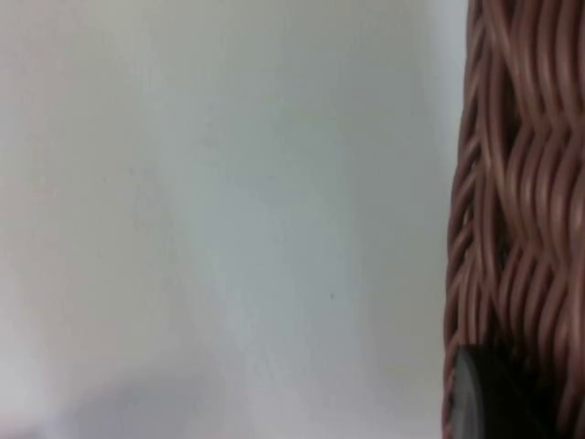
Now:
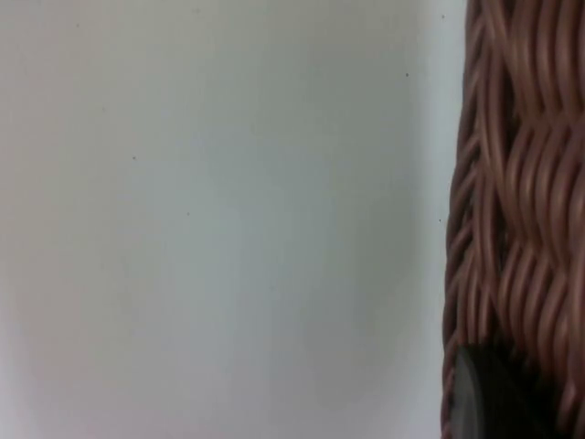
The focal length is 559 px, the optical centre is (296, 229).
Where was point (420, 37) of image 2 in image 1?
hidden
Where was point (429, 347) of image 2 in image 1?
out of view
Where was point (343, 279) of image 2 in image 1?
out of view
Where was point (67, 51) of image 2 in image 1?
out of view
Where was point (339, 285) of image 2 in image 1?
out of view
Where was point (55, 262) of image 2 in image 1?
out of view
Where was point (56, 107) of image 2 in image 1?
out of view
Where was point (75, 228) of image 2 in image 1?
out of view
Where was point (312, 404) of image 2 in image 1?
out of view
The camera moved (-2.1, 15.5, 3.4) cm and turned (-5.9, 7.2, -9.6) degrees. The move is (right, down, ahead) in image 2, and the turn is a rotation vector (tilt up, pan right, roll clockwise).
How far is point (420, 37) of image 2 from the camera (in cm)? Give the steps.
In image 1: hidden, so can't triangulate
Depth by eye ≈ 28.3 cm
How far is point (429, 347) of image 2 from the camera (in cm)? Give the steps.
In image 1: out of view, so can't triangulate
Depth by eye ≈ 32.1 cm
